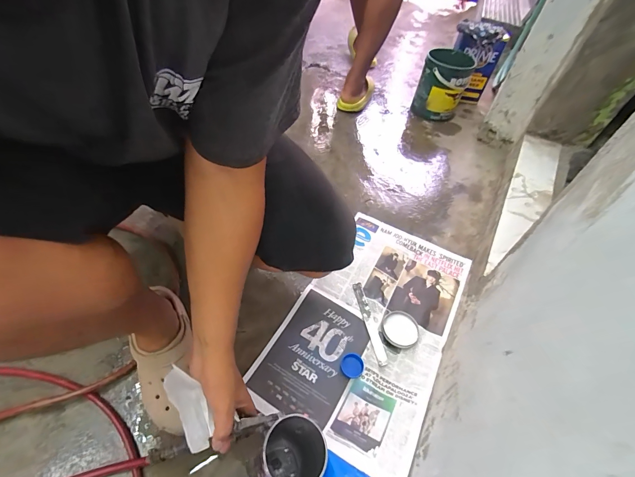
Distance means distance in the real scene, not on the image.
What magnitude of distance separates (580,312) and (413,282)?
1.435 ft

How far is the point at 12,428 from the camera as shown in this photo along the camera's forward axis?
1.729 feet

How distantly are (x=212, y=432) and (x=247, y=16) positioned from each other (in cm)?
47.0

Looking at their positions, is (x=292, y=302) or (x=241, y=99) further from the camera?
(x=292, y=302)

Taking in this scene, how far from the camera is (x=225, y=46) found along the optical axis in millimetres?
233

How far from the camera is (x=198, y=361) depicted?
43.3 centimetres

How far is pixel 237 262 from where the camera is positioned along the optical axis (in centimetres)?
39.2

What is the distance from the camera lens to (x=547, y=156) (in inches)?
35.72

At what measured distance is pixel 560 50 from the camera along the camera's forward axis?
2.958 ft

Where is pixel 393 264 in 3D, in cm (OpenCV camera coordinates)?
(18.9, 6.6, 78.1)

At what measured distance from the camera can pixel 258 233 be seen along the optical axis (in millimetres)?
405

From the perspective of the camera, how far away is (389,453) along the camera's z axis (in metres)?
0.505

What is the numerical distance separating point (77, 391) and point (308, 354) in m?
0.411

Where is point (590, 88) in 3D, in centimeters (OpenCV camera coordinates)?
(73.2, -40.1, 84.1)

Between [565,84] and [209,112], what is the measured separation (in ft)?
3.432

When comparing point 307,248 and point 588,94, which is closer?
point 307,248

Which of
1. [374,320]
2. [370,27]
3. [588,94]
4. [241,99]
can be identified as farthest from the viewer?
[370,27]

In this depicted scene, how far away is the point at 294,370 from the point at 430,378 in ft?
0.863

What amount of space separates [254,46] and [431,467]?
53.1 cm

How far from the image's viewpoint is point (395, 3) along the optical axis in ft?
3.459

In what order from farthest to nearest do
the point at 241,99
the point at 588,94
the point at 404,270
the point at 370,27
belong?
the point at 370,27, the point at 588,94, the point at 404,270, the point at 241,99

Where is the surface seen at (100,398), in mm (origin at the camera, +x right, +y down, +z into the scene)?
(-381, 282, 551)

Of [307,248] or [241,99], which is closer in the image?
[241,99]
